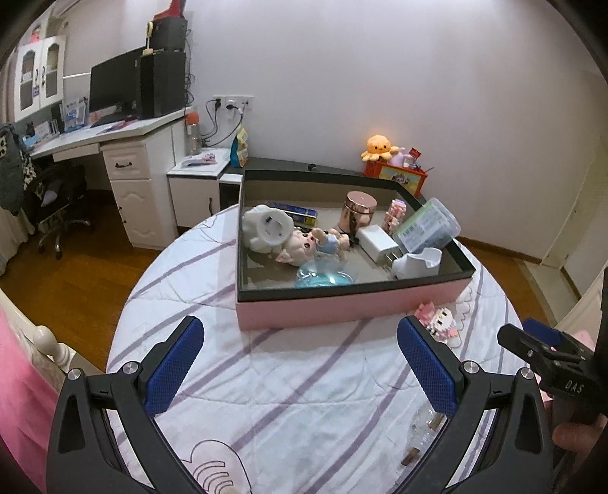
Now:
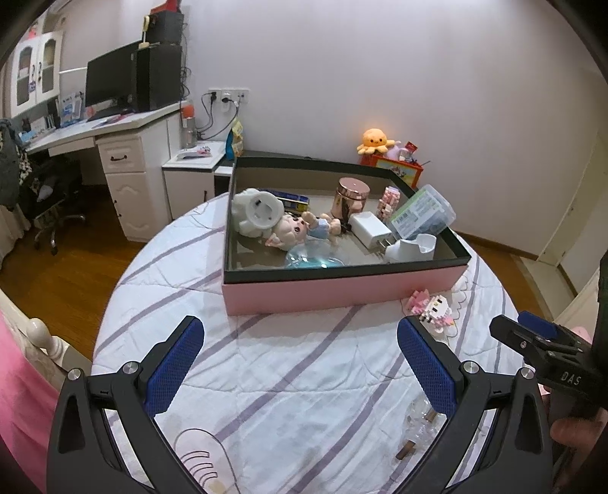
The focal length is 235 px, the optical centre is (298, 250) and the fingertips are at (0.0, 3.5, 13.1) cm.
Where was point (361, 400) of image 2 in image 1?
[369, 411]
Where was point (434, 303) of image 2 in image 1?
[439, 315]
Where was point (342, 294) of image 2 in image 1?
[351, 309]
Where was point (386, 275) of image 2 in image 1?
[393, 291]
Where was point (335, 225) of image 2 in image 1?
[344, 241]
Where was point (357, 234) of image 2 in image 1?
[364, 248]
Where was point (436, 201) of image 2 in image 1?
[442, 215]
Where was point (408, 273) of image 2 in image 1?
[414, 288]
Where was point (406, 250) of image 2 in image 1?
[412, 266]
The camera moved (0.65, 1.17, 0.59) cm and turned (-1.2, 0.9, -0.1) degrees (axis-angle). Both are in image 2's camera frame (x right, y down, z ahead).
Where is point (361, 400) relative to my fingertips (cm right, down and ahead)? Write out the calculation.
Match in image 1: (369, 411)
Lens distortion: too large to triangulate
Depth ≈ 16.0 cm
Right of the camera ≈ 5.2 cm
Down from the camera ≈ 12.5 cm
From the fingertips = (right, down, depth) - fingertips = (5.2, 12.5, 16.0) - (0.0, 3.5, 13.1) = (5.2, 9.0, 2.9) cm
Would the fingertips close on that exact spot? no
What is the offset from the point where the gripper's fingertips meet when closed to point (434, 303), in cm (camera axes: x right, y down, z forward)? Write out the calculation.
Match in image 1: (439, 315)
Lens distortion: too large to triangulate
Depth ≈ 21.9 cm
Right of the camera ≈ 14.8 cm
Down from the camera ≈ 5.7 cm
From the fingertips = (right, down, depth) - fingertips = (14.8, 5.7, 21.9) - (0.0, 3.5, 13.1) = (14.8, 2.2, 8.8) cm
Would the fingertips close on that exact spot? no
